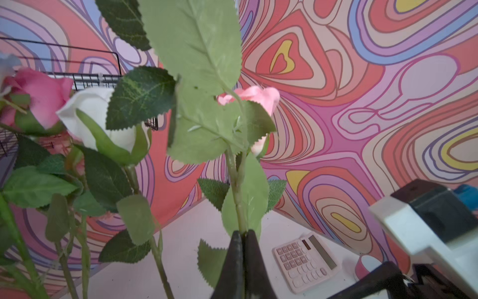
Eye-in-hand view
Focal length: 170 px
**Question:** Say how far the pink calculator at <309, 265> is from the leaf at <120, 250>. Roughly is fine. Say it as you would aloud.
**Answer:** forty-nine centimetres

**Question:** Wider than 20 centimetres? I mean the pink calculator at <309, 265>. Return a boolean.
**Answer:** false

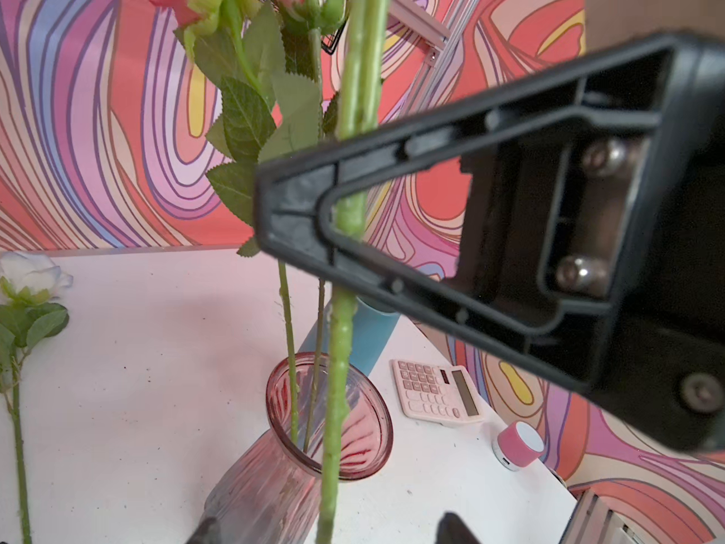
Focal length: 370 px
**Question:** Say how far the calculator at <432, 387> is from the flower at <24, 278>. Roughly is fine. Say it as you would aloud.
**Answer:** sixty-one centimetres

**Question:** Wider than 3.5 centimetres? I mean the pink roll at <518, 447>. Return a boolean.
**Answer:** true

